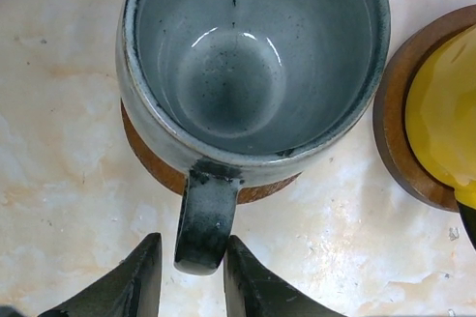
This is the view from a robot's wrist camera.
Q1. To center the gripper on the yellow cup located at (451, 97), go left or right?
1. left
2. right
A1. 2

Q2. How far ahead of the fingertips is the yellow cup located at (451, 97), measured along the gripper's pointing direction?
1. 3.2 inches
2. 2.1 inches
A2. 2

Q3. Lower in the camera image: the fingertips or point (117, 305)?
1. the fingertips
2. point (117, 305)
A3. 2

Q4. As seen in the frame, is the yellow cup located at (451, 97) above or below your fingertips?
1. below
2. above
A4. 2

